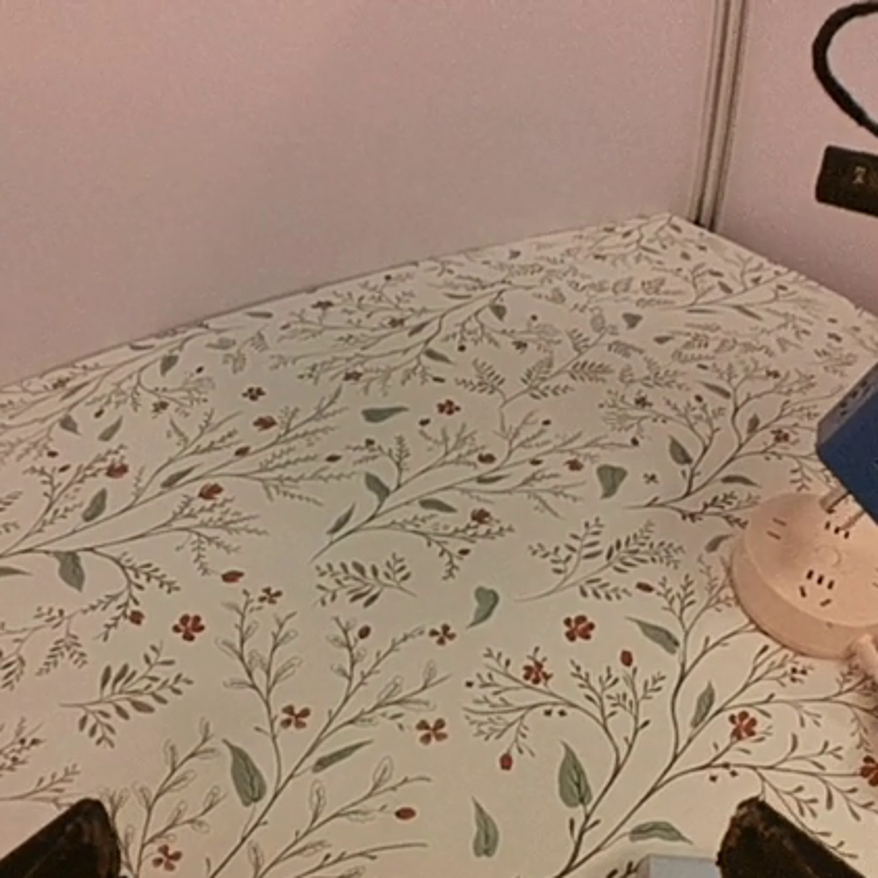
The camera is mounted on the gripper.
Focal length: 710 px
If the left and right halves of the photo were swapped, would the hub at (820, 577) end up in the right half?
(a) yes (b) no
(b) no
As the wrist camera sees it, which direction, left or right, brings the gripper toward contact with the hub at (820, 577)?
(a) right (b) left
(a) right
